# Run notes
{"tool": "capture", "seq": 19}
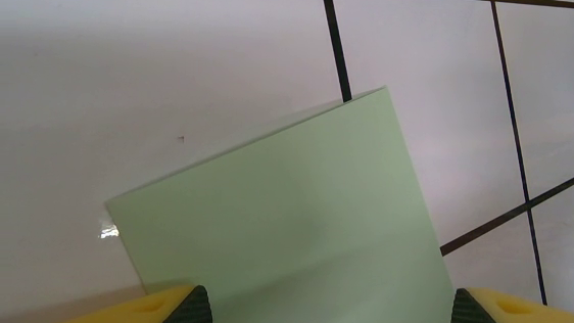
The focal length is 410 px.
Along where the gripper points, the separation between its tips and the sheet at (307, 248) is 1.0 inches.
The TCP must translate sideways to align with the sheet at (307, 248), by 0.3 inches left.
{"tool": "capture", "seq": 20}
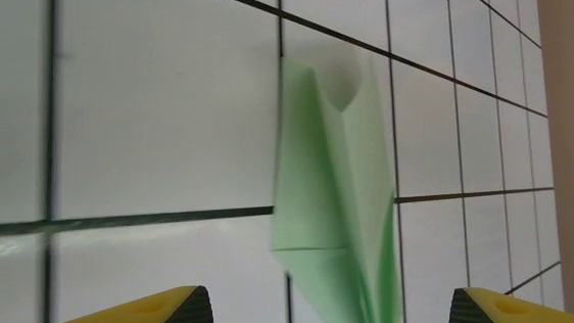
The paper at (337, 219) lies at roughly 8.9 inches from the camera.
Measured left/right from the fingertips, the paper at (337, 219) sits 0.2 inches right.
